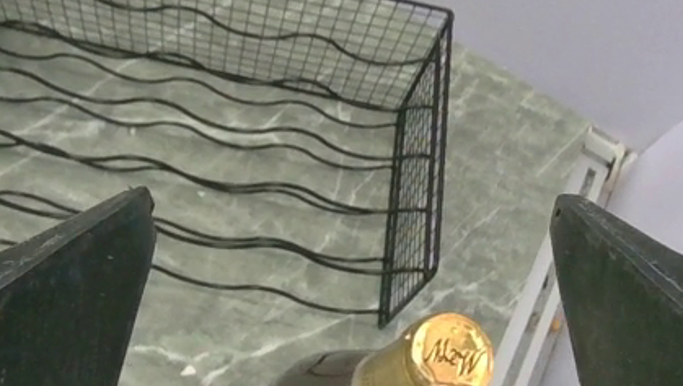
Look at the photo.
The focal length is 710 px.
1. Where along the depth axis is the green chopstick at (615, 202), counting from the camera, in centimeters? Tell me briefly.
This image doesn't seem to have a green chopstick in it.
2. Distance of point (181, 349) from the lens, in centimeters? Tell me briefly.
From the lens, point (181, 349) is about 52.1cm away.
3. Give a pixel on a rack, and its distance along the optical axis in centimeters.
(162, 75), 60.0cm
